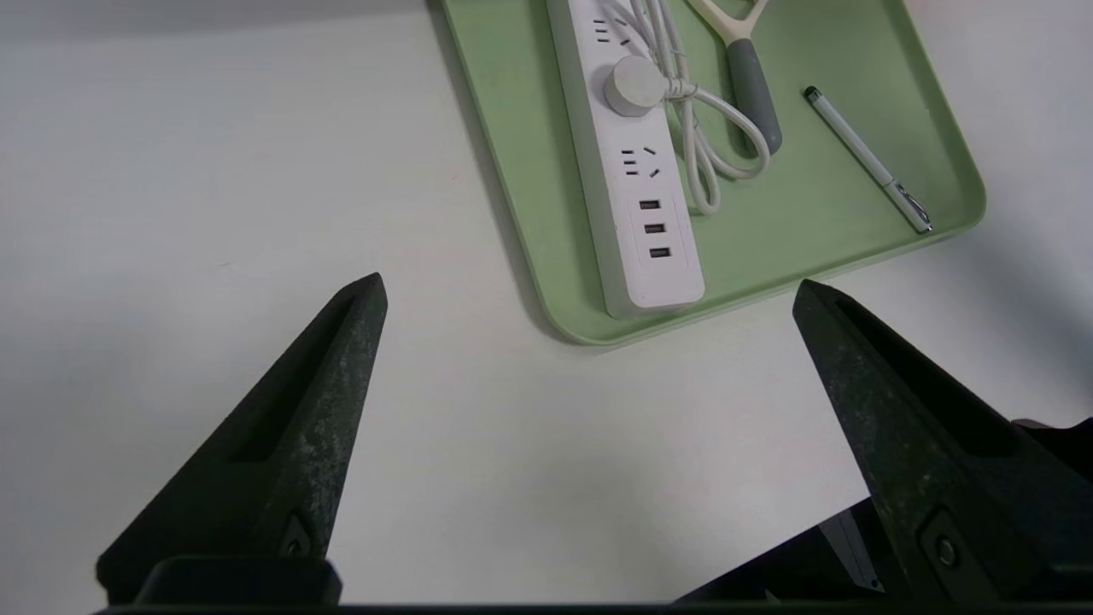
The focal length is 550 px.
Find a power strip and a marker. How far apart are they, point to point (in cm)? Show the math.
Power strip: pixel (635, 202), depth ≈ 30.3 cm
Marker: pixel (893, 189), depth ≈ 40.2 cm
Difference across the image ≈ 20.9 cm
Depth difference = 40.2 − 30.3 = 9.9 cm
Straight-line distance = √(difference across the image² + depth difference²) = √(20.9² + 9.9²) = 23.1 cm
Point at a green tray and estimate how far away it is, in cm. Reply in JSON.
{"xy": [806, 223], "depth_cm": 37.6}
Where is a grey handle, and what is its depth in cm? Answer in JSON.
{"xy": [745, 71], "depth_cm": 36.9}
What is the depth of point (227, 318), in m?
0.259
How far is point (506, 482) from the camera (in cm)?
28.2
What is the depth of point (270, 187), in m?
0.278
